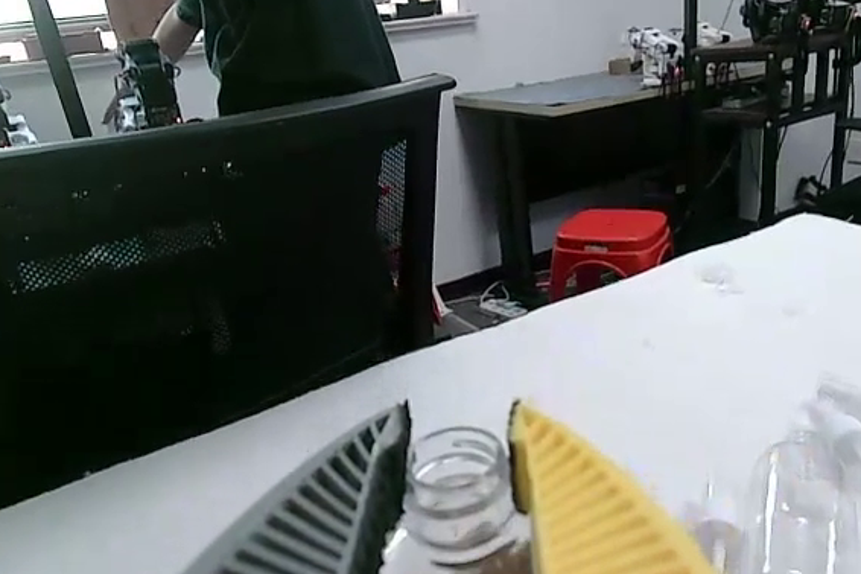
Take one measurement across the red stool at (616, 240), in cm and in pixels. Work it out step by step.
True size ≈ 31.1 cm
Opposite edges: (553, 261), (667, 224)
Apparent size = √((667 − 553)² + (261 − 224)²) = 120 px
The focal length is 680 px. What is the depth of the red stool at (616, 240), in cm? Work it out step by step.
Distance from the camera = focal length × true size ÷ apparent size = 680 × 31.1 ÷ 120 = 176.2 cm
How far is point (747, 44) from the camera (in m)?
1.80
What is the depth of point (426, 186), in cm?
62.4
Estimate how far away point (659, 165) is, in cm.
263.6
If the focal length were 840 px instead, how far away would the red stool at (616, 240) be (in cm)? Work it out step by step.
Distance from the camera = focal length × true size ÷ apparent size = 840 × 31.1 ÷ 120 = 217.7 cm
